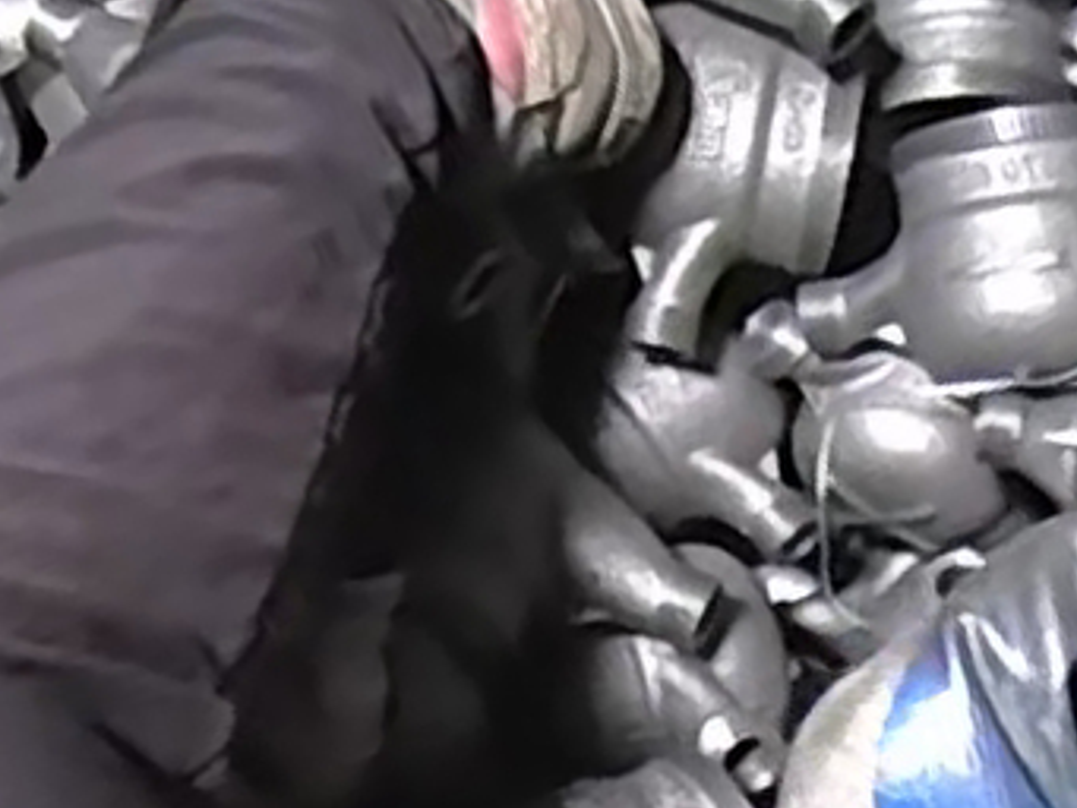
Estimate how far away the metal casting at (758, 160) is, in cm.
67.6
